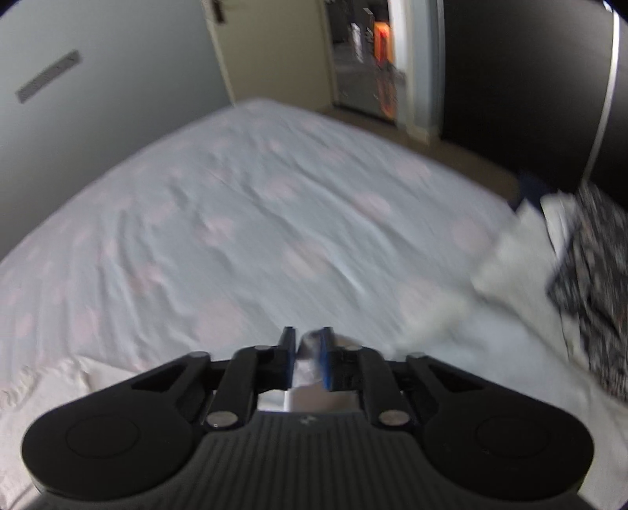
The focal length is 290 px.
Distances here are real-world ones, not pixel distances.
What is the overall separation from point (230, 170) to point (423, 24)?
4.250ft

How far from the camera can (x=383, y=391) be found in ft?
0.22

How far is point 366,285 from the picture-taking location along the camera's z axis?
39.8 cm

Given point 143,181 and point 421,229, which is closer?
point 421,229

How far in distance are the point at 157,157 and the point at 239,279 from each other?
25.79 inches

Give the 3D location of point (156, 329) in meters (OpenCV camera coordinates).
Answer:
(-0.235, 0.099, 0.394)

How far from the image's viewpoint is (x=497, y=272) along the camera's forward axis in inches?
11.40

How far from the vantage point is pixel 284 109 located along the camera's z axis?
2.887 feet

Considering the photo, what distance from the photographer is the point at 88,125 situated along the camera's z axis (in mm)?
1158

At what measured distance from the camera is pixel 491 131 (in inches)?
48.34

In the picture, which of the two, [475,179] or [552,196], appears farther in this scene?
[475,179]

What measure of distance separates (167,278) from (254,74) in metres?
1.60

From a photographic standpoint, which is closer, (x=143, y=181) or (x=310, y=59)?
(x=143, y=181)

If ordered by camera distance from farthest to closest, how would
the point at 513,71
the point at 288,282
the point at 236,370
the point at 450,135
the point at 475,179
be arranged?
the point at 450,135
the point at 475,179
the point at 513,71
the point at 288,282
the point at 236,370

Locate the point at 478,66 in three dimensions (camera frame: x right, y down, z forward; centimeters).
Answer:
(83.0, -97.9, 103.3)

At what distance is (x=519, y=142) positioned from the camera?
1.13 m

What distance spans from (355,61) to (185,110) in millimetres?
2717

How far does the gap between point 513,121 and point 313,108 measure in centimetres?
141.8

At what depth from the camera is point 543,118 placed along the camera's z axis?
36.61 inches

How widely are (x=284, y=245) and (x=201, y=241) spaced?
157mm

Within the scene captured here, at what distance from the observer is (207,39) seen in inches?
50.34

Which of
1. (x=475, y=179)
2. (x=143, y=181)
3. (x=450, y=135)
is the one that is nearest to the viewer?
(x=143, y=181)

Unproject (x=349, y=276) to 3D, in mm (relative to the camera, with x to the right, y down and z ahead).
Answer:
(53, 18, 411)
